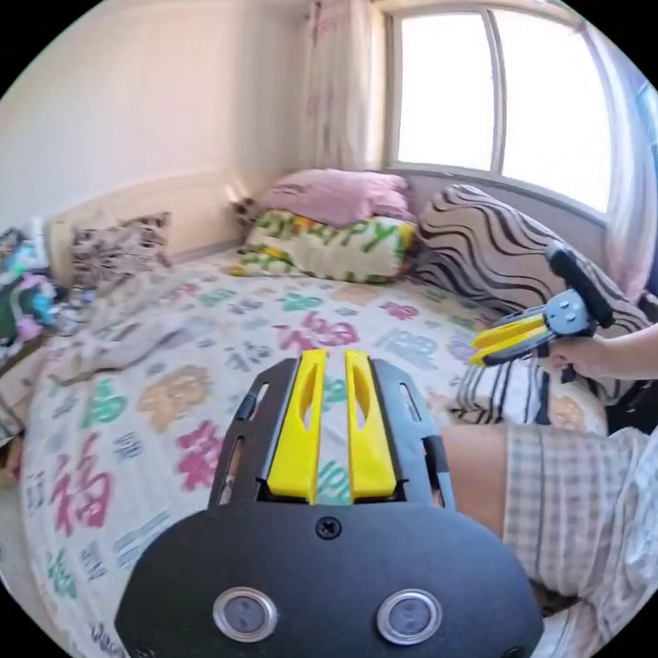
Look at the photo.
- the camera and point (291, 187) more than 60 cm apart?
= Yes.
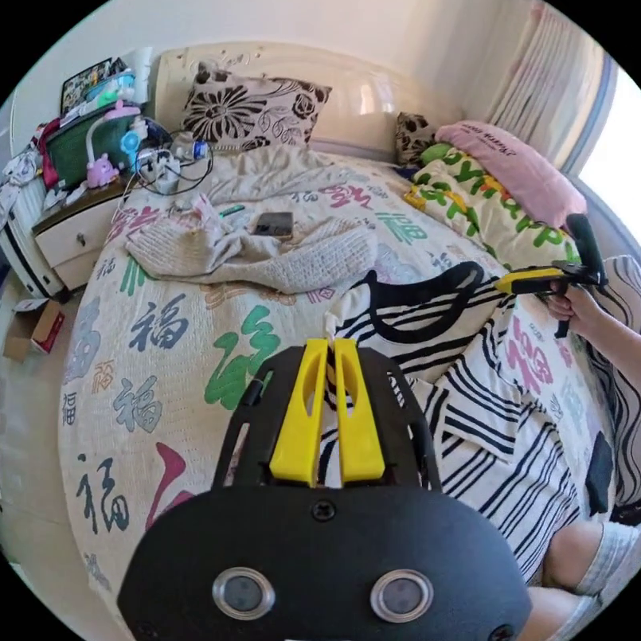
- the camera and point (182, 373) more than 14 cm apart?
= Yes.
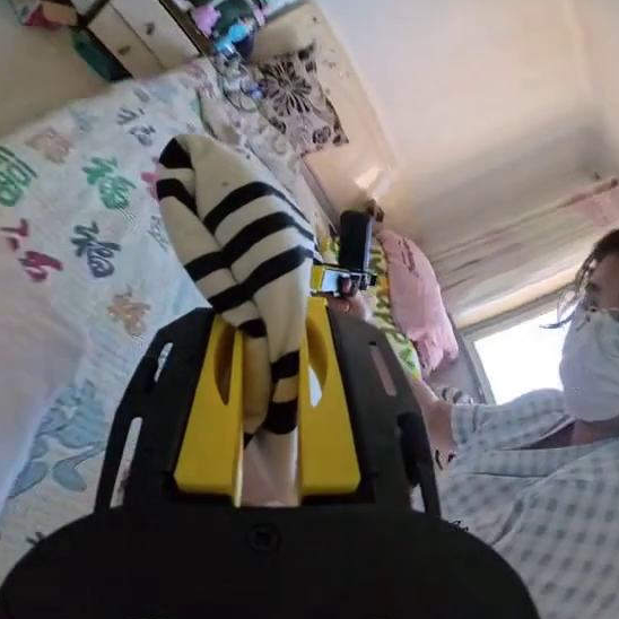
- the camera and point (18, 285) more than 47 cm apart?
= No.
